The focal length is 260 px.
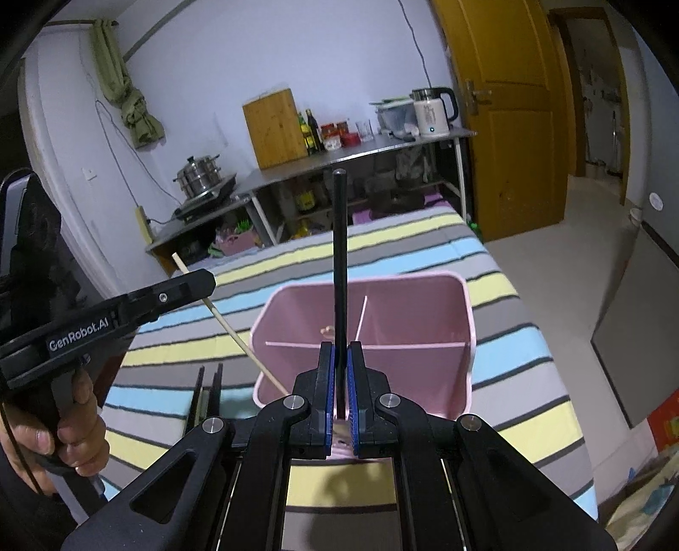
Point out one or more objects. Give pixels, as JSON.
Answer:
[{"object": "pink holder", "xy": [463, 322]}]

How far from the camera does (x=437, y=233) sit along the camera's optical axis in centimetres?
45.2

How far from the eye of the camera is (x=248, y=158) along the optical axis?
4.702ft

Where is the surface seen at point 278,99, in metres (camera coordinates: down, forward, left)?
(-1.046, 1.181, 0.337)

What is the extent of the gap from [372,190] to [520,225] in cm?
101.1

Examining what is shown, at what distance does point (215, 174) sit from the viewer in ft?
4.067

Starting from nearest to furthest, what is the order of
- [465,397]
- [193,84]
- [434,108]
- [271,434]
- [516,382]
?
[271,434] < [465,397] < [516,382] < [434,108] < [193,84]

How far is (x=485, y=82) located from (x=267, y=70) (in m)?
1.189

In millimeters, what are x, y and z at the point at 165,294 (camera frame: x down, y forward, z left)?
(6, 124, 97)

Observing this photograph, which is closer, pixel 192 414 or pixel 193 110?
pixel 192 414

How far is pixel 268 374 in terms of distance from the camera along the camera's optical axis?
18.5cm

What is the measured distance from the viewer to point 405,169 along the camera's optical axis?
1365mm

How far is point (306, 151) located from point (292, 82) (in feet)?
1.486

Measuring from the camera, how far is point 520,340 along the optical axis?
23.9 centimetres

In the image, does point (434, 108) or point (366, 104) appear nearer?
point (434, 108)

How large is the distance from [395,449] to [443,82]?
179.0 centimetres

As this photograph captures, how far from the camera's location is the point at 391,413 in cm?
7.4

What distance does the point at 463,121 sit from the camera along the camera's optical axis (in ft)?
3.486
